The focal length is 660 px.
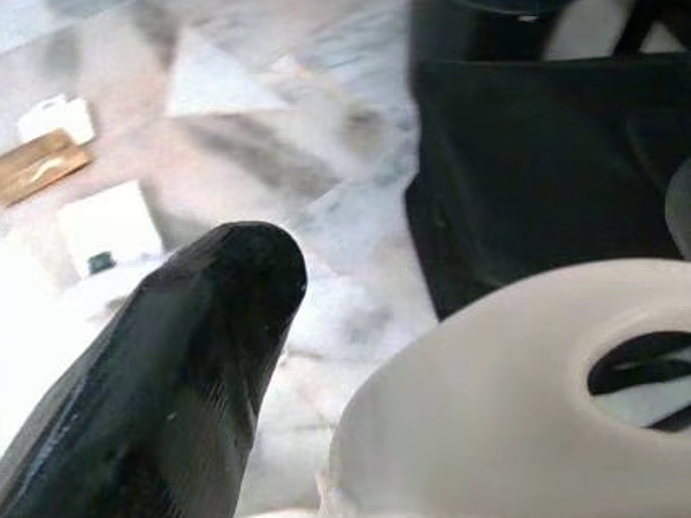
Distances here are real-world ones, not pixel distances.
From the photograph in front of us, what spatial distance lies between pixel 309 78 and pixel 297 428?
0.630 metres

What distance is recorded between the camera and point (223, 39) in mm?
1211

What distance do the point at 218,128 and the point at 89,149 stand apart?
200mm

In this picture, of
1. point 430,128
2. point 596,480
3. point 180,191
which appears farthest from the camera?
point 180,191

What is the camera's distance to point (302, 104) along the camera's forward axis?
44.34 inches

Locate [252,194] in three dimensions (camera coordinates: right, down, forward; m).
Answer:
(-0.141, -0.100, 1.015)

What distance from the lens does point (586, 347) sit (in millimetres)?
63

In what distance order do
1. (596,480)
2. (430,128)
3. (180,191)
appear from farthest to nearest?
(180,191) → (430,128) → (596,480)

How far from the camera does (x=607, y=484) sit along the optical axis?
0.196 feet

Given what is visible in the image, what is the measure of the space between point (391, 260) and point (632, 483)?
35.43 inches

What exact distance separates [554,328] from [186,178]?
100.8cm

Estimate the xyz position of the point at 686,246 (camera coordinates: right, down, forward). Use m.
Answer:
(0.051, -0.002, 0.095)

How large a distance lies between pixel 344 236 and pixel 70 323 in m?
0.386

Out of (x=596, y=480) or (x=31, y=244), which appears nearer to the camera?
(x=596, y=480)

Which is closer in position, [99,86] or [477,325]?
[477,325]

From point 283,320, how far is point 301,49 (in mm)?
1173

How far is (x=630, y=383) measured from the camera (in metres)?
0.862

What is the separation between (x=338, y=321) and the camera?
901 mm

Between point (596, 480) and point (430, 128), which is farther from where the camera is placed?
point (430, 128)

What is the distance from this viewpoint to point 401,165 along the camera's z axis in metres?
1.058

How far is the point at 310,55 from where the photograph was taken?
1.195 metres

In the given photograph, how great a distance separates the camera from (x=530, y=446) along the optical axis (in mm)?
63

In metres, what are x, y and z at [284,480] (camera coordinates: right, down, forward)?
(-0.069, 0.256, 0.790)
